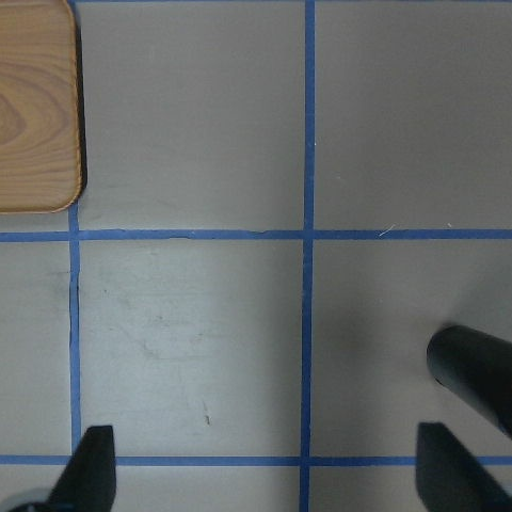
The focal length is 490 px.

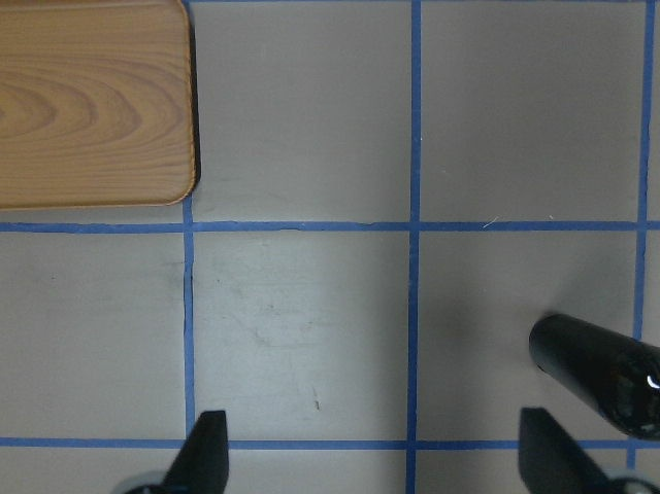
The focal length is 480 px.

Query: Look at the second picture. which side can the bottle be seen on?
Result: right
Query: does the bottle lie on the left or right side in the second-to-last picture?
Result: right
